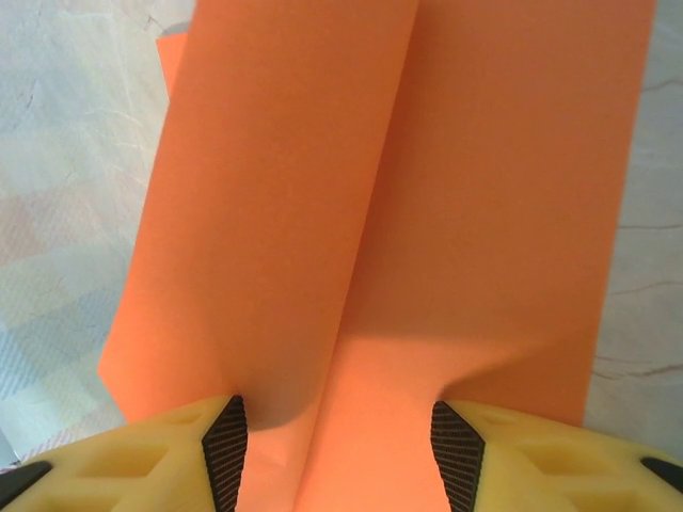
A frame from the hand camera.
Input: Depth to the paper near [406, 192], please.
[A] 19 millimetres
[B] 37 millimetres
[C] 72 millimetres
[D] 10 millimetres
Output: C
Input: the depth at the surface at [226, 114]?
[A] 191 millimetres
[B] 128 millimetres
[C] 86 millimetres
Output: C
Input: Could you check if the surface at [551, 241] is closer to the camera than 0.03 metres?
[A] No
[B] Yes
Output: A
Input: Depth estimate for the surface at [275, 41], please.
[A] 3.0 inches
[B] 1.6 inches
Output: A
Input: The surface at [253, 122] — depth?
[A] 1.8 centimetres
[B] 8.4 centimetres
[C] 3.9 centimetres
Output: B
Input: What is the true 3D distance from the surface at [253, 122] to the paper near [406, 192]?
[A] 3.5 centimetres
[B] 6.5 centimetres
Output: A
